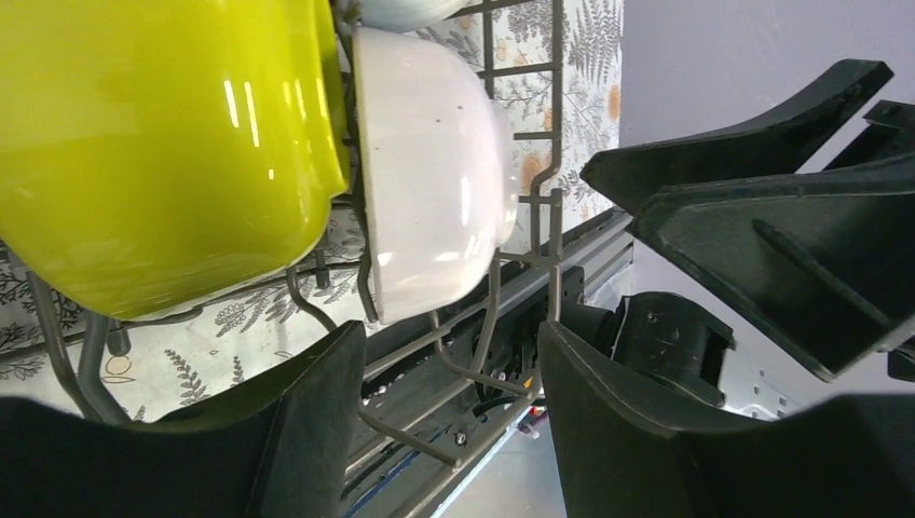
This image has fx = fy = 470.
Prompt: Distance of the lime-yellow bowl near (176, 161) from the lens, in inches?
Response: 3.1in

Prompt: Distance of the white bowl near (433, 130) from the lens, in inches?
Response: 5.4in

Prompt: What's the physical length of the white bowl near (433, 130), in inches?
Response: 3.5in

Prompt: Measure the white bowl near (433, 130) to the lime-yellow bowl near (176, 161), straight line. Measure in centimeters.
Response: 7.4cm

